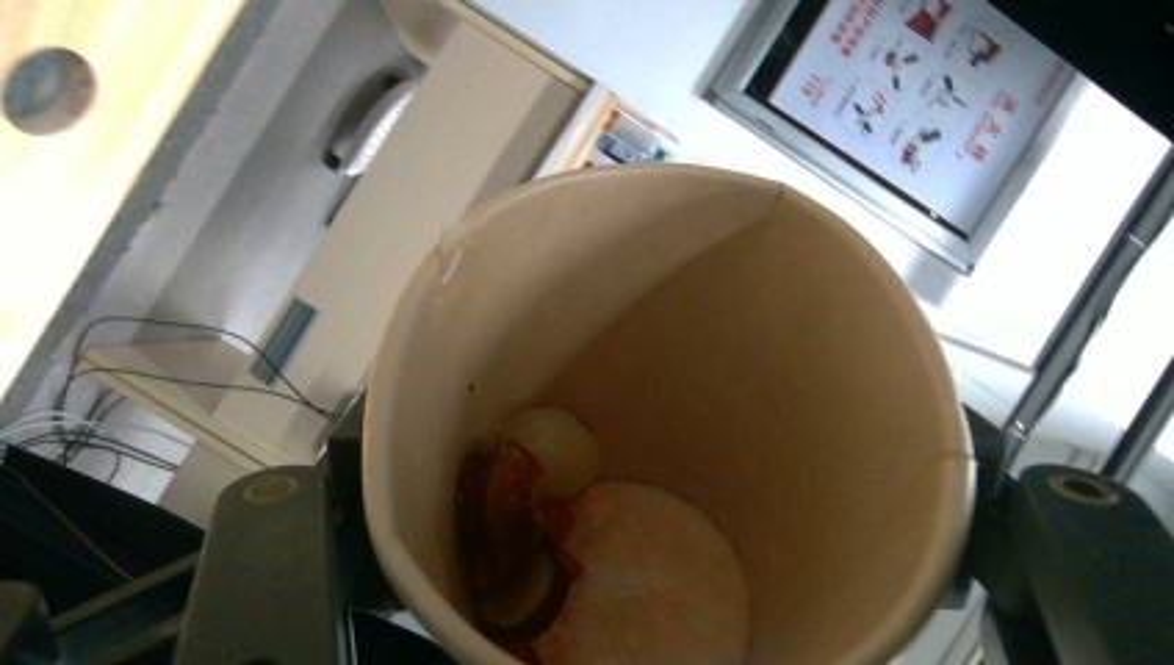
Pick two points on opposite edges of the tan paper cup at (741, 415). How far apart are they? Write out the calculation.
True span ≈ 7.2 cm
Edge pixels: (367, 412), (959, 417)
Span in pixels = √((959 − 367)² + (417 − 412)²) = 592 px
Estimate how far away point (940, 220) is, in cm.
141.6
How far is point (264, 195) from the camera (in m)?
1.667
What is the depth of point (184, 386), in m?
1.431
